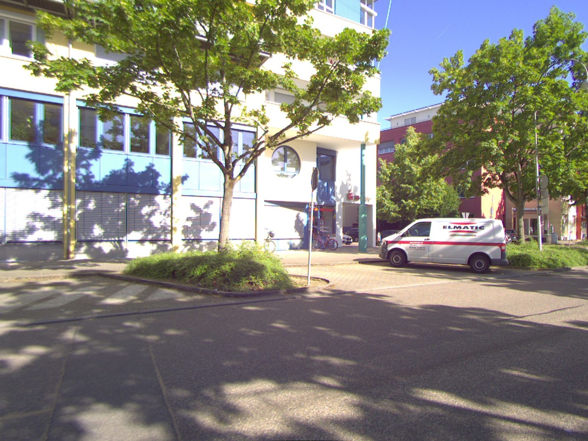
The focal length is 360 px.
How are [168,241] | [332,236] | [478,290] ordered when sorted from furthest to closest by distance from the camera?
[332,236] > [168,241] > [478,290]

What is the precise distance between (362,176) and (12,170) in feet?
54.9

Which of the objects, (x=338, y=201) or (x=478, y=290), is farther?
(x=338, y=201)

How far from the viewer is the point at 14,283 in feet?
29.9

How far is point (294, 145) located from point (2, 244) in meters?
14.1

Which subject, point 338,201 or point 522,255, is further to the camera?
point 338,201

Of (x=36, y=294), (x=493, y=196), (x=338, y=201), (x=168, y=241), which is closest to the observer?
(x=36, y=294)

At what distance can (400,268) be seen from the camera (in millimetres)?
13174

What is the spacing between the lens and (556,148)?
57.2 feet

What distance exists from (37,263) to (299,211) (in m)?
13.5

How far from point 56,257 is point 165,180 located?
5056 millimetres

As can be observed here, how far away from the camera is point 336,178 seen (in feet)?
81.0

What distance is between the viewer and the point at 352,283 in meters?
9.76

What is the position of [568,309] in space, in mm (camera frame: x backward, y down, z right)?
(-6812, 1667, 5362)

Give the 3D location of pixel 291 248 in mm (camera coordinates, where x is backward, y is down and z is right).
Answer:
(-20506, 1526, -125)

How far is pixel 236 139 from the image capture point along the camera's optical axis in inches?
711

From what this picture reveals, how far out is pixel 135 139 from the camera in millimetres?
21319

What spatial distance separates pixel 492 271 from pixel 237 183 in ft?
38.6

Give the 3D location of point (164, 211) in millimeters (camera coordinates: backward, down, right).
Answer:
(-16395, -380, -5741)

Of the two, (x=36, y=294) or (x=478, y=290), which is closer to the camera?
(x=36, y=294)

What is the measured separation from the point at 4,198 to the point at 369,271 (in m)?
13.4

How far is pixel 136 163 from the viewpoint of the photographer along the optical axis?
1588 centimetres

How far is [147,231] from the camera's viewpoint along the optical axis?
16.1 meters
